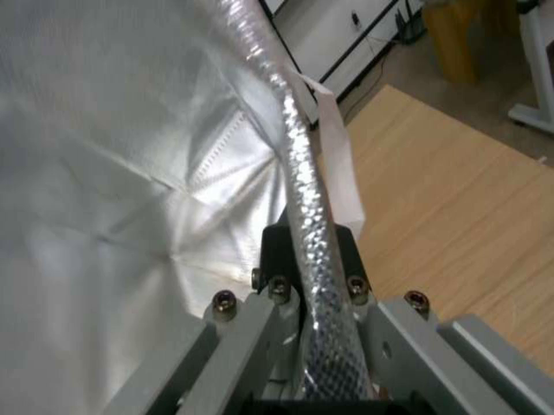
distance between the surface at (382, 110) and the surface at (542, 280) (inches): 16.6
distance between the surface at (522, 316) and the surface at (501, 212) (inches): 3.9
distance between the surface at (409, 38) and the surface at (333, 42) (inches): 26.2
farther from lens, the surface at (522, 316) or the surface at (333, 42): surface at (333, 42)
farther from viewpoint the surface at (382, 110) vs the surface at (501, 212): surface at (382, 110)
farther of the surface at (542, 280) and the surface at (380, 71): surface at (380, 71)
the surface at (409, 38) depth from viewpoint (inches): 96.4
